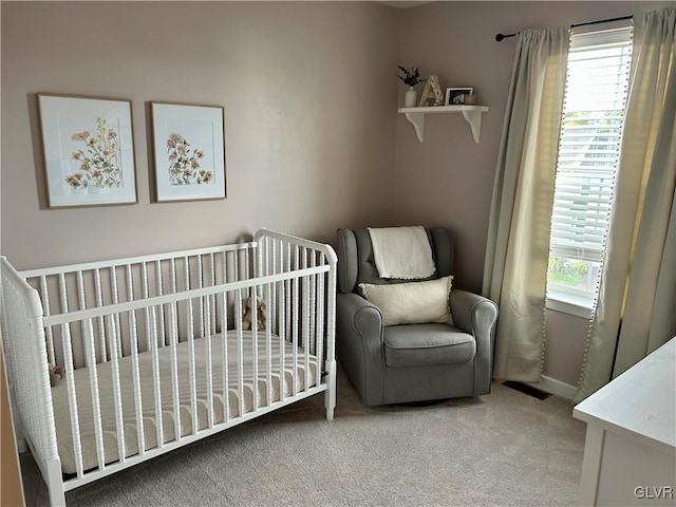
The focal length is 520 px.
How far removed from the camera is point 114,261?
267 cm

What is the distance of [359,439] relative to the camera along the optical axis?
105 inches

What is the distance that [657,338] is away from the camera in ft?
8.43

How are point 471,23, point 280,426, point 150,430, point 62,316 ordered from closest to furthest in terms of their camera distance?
point 62,316 < point 150,430 < point 280,426 < point 471,23

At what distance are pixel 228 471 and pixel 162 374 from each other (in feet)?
1.89

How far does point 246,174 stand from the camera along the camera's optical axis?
3.15 m

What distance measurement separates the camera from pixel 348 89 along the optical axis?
11.6ft

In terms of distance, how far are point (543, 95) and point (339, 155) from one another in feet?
4.42

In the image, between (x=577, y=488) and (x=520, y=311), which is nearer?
(x=577, y=488)

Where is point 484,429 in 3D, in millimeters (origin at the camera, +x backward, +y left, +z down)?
(-2783, -788, 947)

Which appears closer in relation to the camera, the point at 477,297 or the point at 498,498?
the point at 498,498

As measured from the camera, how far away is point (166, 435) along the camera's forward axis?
2.26 metres

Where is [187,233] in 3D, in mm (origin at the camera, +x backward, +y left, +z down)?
(-2963, 863, -112)

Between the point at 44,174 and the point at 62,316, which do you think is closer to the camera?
the point at 62,316

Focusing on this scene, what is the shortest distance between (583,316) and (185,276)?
2.32 metres

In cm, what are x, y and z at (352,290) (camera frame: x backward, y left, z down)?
(-330, -9, 24)

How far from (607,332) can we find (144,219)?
2573mm

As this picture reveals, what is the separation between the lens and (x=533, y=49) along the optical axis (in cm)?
295

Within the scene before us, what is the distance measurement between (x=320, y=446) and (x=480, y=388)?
1.01 m

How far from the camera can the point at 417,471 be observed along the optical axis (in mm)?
2426

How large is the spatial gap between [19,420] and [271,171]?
1.88m

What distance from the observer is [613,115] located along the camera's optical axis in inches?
110

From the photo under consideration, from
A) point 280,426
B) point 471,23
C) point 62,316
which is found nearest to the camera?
point 62,316
